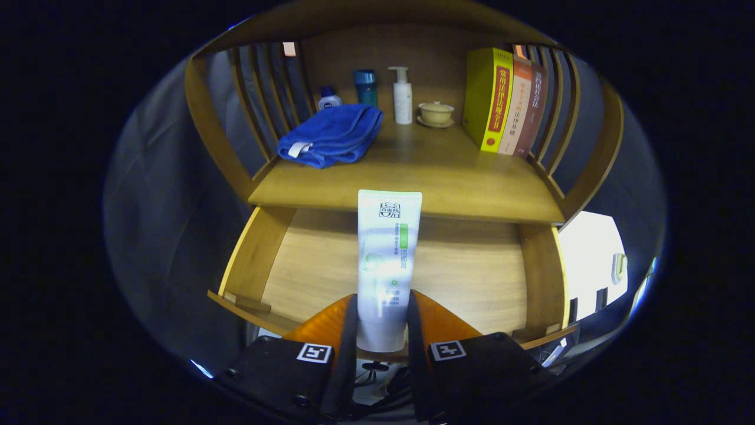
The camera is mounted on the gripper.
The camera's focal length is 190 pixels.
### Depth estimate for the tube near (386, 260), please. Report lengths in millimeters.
119 mm.

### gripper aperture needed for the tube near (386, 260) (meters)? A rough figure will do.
0.04 m.

